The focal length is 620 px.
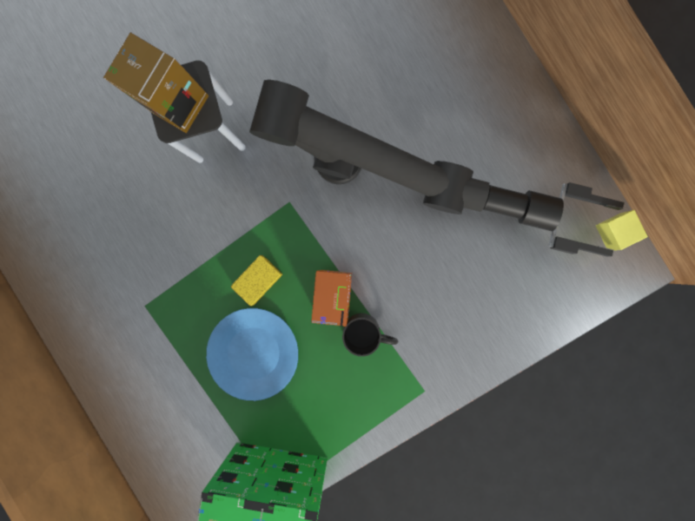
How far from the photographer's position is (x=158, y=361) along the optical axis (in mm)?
1289

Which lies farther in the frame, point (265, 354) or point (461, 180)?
point (265, 354)

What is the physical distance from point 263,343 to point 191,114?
49.0 cm

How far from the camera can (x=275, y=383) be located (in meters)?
1.269

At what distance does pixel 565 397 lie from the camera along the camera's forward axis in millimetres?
2093

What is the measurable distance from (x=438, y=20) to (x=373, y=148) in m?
0.416

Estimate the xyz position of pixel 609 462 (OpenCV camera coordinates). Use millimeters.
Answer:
(878, 677, 2088)

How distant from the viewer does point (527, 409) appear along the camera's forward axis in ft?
6.874

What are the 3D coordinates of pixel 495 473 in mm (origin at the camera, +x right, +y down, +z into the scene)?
(498, 718, 2097)

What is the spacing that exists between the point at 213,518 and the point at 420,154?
2.565 ft

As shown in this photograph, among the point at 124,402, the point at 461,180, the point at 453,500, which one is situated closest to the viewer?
the point at 461,180

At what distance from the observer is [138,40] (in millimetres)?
861

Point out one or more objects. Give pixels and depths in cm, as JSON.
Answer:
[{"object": "plate", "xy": [252, 354], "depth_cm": 128.0}, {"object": "cube", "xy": [621, 230], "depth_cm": 114.0}, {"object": "box", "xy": [264, 486], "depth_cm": 106.9}]

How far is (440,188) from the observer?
1.122 m

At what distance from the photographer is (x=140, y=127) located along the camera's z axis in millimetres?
1292

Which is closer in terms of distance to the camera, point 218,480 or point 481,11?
point 218,480

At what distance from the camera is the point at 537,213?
1.135 m

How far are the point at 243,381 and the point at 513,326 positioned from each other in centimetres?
56.4
